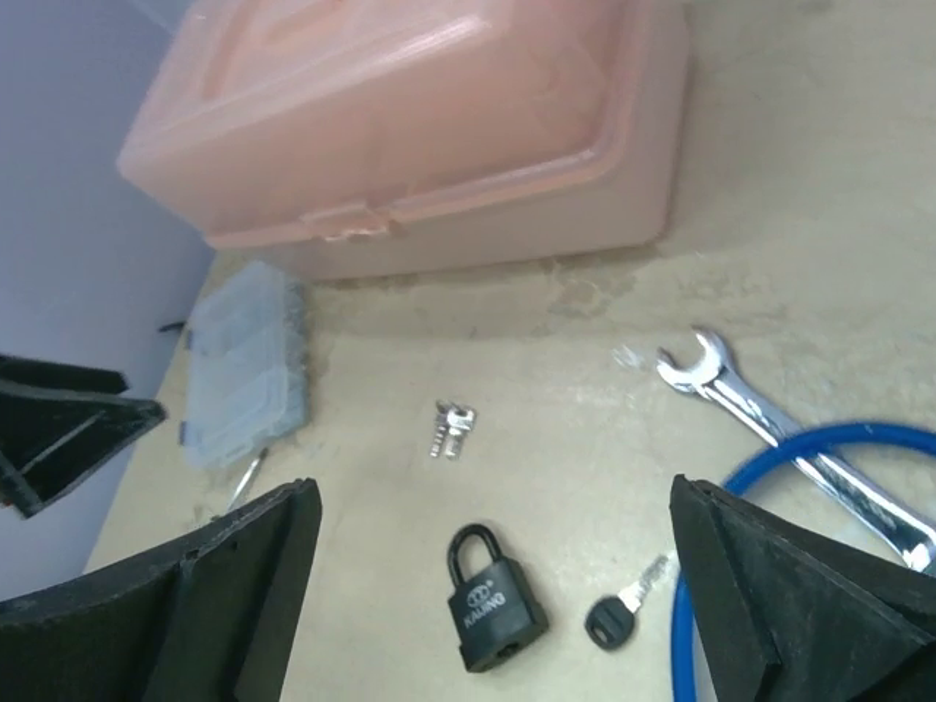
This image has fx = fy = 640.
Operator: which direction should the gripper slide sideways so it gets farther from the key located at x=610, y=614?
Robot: left
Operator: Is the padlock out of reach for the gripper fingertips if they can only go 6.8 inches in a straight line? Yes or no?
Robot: yes
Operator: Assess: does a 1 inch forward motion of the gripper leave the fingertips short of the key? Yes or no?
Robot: yes
